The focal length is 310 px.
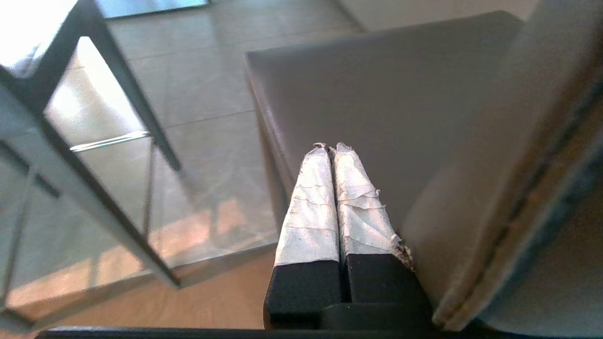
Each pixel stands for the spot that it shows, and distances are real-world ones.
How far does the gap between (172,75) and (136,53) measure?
0.339 metres

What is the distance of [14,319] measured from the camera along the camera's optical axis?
2.239 feet

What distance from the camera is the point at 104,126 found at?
3.977 feet

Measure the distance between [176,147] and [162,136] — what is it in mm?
209

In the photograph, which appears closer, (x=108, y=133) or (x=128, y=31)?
(x=108, y=133)

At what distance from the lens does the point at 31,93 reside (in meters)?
0.377

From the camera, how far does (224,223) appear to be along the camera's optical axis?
0.902 metres

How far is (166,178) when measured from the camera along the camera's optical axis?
1.024 meters

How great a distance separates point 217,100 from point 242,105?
0.117m

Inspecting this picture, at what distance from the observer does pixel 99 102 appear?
52.09 inches

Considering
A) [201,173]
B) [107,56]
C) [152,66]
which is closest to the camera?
[107,56]

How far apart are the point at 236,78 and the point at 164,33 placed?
686 millimetres

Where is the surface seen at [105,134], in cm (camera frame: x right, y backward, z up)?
(-77.1, -118.0, 15.5)

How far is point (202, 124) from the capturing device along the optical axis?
1.195 metres

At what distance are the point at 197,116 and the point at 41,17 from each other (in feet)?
2.445

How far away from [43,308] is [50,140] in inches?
24.19

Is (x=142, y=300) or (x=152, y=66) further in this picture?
(x=152, y=66)

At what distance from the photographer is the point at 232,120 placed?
1205mm

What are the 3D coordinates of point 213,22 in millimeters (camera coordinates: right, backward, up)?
(-527, -1780, 895)

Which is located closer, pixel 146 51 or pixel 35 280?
pixel 35 280

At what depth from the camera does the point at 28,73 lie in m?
0.381

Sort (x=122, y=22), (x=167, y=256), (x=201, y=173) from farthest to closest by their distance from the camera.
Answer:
1. (x=122, y=22)
2. (x=201, y=173)
3. (x=167, y=256)

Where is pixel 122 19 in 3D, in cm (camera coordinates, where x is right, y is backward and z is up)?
(-110.7, -185.1, 95.3)
